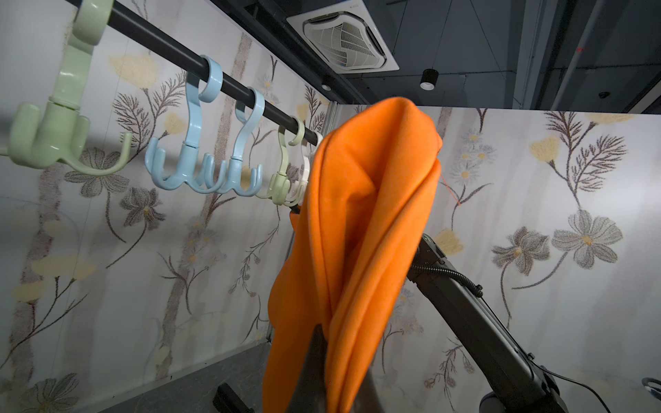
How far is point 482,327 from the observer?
297 mm

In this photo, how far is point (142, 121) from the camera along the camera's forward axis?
1.687ft

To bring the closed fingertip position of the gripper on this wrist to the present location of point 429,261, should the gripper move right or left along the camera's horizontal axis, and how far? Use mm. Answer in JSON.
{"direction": "right", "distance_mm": 133}

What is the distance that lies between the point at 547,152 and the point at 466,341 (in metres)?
0.51

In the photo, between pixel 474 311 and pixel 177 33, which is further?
pixel 177 33

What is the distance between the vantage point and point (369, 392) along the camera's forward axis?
6.3 cm

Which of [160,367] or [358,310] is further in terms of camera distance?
[160,367]

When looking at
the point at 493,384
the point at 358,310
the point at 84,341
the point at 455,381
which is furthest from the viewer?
the point at 455,381

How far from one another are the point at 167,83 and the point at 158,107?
0.06m

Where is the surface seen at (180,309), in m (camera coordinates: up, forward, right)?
(-0.280, 0.651, -0.440)

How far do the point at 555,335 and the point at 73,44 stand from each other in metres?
0.84

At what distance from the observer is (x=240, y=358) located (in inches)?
30.24

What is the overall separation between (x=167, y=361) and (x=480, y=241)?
2.997 feet

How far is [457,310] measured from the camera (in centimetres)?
31.2

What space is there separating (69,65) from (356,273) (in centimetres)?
22.5

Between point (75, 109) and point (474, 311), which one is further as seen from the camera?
point (474, 311)

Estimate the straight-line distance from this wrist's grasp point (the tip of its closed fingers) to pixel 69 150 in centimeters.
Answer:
21.5

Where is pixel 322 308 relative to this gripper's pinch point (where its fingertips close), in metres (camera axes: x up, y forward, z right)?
(0.016, -0.015, -0.005)

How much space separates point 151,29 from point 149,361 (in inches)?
30.16

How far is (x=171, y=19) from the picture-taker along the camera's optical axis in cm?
50.6

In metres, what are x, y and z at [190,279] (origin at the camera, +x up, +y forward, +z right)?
(-0.200, 0.657, -0.415)

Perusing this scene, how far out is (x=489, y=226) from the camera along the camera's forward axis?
0.60 meters

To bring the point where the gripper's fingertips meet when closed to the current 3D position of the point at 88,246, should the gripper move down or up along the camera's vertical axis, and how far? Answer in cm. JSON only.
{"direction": "down", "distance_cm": 3.3}

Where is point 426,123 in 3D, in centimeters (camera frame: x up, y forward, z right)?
(3.0, 9.0, 3.5)

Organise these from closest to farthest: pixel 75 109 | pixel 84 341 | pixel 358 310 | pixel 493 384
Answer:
pixel 358 310 → pixel 75 109 → pixel 493 384 → pixel 84 341

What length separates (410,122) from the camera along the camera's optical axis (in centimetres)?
9.0

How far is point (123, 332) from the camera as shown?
55.6 centimetres
